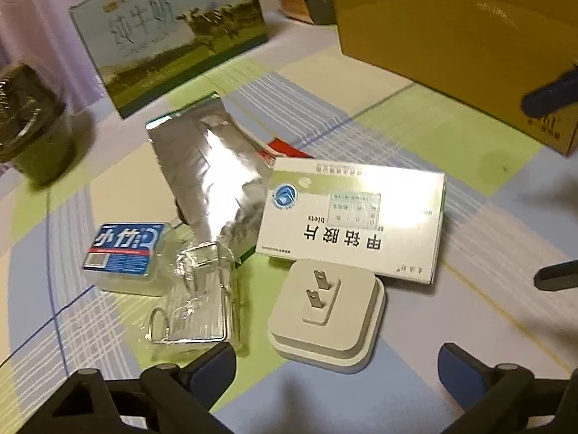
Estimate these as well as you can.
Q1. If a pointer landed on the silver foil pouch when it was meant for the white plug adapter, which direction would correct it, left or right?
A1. right

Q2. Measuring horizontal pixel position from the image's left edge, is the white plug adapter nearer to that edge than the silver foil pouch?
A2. no

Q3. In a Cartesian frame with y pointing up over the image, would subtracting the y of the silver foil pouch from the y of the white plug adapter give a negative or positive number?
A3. negative

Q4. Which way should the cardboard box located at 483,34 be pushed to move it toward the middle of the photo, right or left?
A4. left

